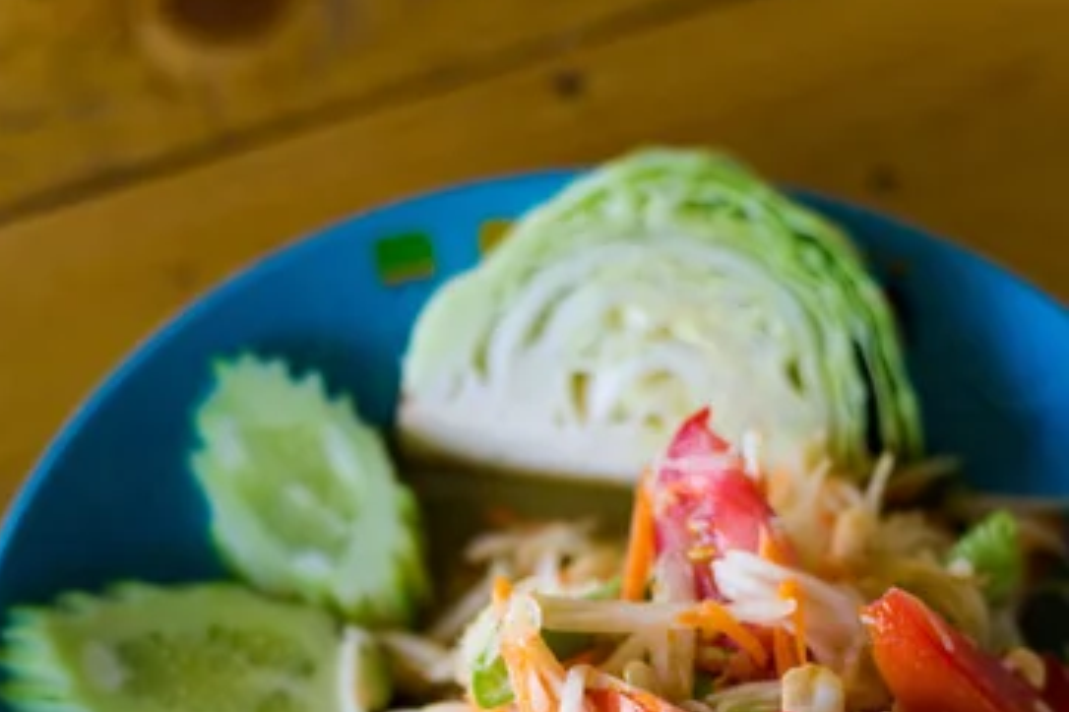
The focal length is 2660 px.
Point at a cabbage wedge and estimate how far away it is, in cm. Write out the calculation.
Position in the image: (660, 329)
Endpoints: (411, 347), (890, 311)
Size in the image = √((890 − 411)² + (347 − 311)²) = 480 px
True size ≈ 9.4 cm
Distance from the camera = focal length × true size ÷ size in the image = 2660 × 9.4 ÷ 480 = 52.1 cm
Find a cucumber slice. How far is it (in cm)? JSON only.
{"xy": [175, 683], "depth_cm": 50.4}
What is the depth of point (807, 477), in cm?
50.4
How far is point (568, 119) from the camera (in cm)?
59.7
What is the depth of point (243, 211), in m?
0.585
